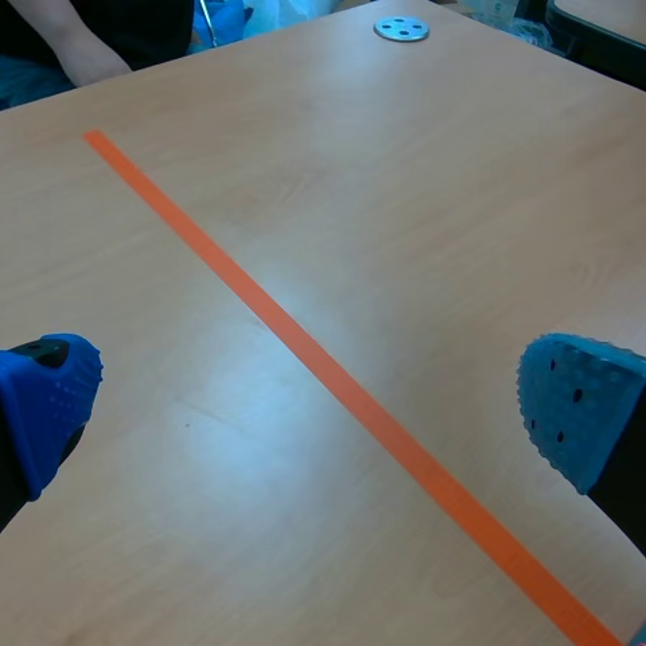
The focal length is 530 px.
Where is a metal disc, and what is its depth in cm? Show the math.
Location: (401, 27)
Endpoints: (374, 29), (428, 29)
Span in the image = 428 − 374 = 54 px
Real span ≈ 7.2 cm
Distance = focal length × real span ÷ span in the image = 530 × 7.2 ÷ 54 = 70.7 cm
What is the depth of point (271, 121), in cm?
54.3
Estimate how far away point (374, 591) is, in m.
0.276
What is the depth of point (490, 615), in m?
0.271
